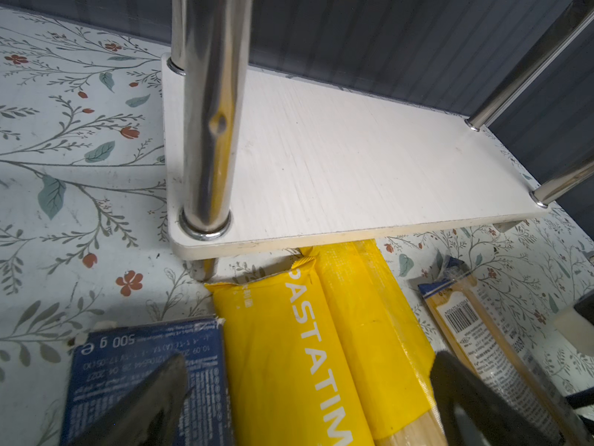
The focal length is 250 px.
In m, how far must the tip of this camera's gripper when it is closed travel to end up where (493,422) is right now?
0.057

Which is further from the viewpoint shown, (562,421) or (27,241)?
(562,421)

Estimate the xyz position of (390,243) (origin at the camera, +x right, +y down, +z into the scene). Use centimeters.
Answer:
(11.2, 2.2, 29.3)

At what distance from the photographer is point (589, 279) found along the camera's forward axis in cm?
40.6

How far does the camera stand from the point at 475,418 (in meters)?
0.069

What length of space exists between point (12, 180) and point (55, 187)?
2.5cm

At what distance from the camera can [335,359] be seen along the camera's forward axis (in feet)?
0.567

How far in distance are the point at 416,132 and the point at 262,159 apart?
23.5 cm

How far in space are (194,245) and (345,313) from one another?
12.3cm

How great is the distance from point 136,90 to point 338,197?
259 millimetres

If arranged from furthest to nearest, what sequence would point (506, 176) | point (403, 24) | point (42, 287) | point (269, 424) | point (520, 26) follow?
point (520, 26) → point (403, 24) → point (506, 176) → point (42, 287) → point (269, 424)

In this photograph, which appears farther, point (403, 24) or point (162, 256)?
point (403, 24)

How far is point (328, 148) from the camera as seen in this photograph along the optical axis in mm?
239

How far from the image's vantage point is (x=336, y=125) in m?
0.268

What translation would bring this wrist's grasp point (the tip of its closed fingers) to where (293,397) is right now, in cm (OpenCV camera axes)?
(-0.7, 4.9, 5.6)

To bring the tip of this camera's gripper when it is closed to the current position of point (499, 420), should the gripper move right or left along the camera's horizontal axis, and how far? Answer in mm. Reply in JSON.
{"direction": "right", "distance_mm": 47}

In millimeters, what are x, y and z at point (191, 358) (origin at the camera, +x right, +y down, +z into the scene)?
(-58, 70, 141)

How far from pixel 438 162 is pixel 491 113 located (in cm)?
20.1

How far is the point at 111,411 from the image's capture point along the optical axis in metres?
0.069

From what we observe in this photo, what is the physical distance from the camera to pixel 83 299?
0.557 feet

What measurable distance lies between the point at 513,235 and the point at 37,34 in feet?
2.255

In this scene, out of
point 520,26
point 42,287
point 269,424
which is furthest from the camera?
point 520,26

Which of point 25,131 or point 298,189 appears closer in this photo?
point 298,189

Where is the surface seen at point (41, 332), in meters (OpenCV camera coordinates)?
(-0.150, 0.060, 0.155)

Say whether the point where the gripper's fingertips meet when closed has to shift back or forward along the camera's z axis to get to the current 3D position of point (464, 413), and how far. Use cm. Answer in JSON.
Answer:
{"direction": "back", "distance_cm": 2.1}

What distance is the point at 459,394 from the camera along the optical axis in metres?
0.076

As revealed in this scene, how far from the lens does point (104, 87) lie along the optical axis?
276 millimetres
